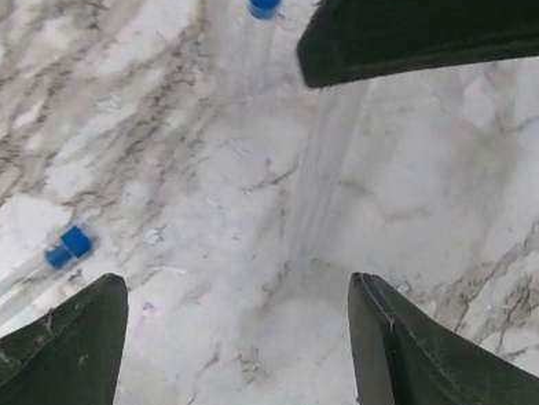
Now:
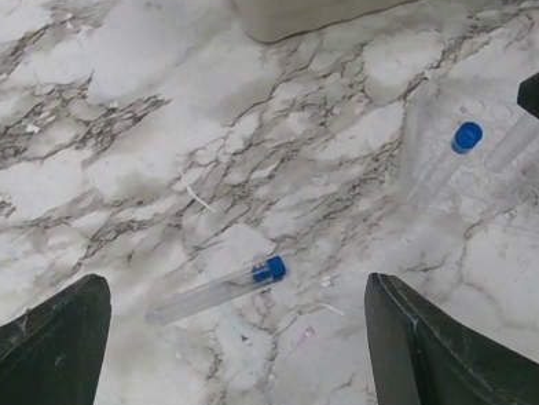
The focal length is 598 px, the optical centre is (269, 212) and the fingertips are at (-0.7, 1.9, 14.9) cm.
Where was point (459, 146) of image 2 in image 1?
[259, 8]
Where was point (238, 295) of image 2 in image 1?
[39, 292]
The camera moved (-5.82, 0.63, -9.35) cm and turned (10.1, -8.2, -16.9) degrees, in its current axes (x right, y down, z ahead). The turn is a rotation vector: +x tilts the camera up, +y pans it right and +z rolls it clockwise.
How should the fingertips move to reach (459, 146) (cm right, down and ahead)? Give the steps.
Match in image 1: (259, 8)
Lens distortion: small
Without the rotation = (259, 8) rotated by (-10.1, 8.2, 16.9) degrees = (386, 135)
Shift in x = 386 - 459 = -73 px
Pixels from centre = 386 - 269 = 117 px
Depth = (focal length * move right - pixels from centre * move ahead) / shift = (598 * (-5.82) - 117 * (-9.35)) / (-73) = (-3480.36 - (-1093.95)) / (-73) = -2386.41 / (-73) = 32.7 cm
Right of the camera = (x - centre x) * depth / focal length = (459 - 269) * 32.7 / 598 = 10.4 cm
Down from the camera = (y - centre y) * depth / focal length = (146 - 212) * 32.7 / 598 = -3.6 cm
From the fingertips = (right, down, depth) - fingertips = (10.4, -3.6, 32.7) - (-0.7, 1.9, 14.9) = (11.1, -5.5, 17.8) cm
If I closed now, would that point be between the fingertips? no
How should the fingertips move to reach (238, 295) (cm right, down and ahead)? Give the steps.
Match in image 1: (39, 292)
Lens distortion: small
Without the rotation = (39, 292) rotated by (-10.1, 8.2, 16.9) degrees = (98, 337)
Shift in x = 98 - 238 = -140 px
Pixels from centre = 98 - 269 = -171 px
Depth = (focal length * move right - pixels from centre * move ahead) / shift = (598 * (-5.82) - (-171) * (-9.35)) / (-140) = (-3480.36 - 1598.85) / (-140) = -5079.21 / (-140) = 36.3 cm
Right of the camera = (x - centre x) * depth / focal length = (238 - 269) * 36.3 / 598 = -1.9 cm
Down from the camera = (y - centre y) * depth / focal length = (295 - 212) * 36.3 / 598 = 5.0 cm
From the fingertips = (right, down, depth) - fingertips = (-1.9, 5.0, 36.3) - (-0.7, 1.9, 14.9) = (-1.2, 3.1, 21.4) cm
If I closed now, would that point be between the fingertips? no
